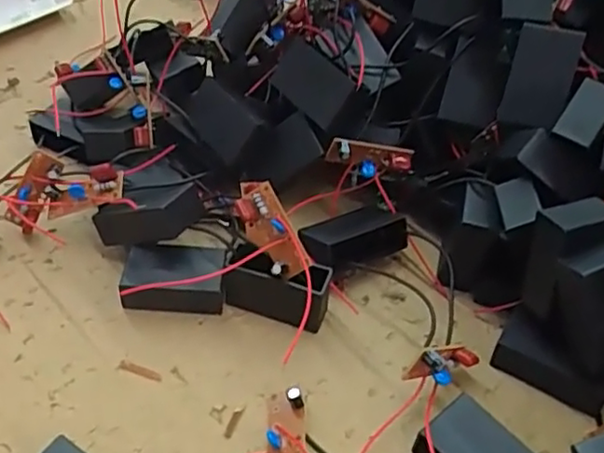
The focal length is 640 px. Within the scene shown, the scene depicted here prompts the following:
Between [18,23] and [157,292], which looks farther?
[18,23]

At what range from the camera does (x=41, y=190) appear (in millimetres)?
320

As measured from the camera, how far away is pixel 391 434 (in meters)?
0.268

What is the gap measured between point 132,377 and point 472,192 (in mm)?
178

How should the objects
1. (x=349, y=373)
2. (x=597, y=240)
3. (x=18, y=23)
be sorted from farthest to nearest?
(x=18, y=23)
(x=349, y=373)
(x=597, y=240)

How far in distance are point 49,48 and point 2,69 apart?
39mm

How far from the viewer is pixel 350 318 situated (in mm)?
311

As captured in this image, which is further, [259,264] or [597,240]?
[259,264]

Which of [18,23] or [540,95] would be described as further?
[18,23]

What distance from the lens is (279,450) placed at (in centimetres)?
25.3

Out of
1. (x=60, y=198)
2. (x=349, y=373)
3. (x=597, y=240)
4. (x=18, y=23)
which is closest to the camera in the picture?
(x=597, y=240)

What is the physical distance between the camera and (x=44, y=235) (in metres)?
0.331

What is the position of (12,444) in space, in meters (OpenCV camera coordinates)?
(-0.116, 0.088, 0.251)

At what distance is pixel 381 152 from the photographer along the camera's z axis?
1.105 feet

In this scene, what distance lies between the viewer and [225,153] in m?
0.348

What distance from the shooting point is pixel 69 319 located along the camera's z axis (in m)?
0.296

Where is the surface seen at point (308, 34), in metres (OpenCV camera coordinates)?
(0.004, -0.109, 0.362)

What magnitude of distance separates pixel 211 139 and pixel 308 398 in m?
0.152

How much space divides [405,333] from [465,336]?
0.097 feet

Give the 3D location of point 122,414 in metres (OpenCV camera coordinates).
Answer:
(-0.075, 0.079, 0.263)

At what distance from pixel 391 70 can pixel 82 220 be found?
0.184 m

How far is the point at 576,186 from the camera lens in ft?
0.925

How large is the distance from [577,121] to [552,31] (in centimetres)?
5.6
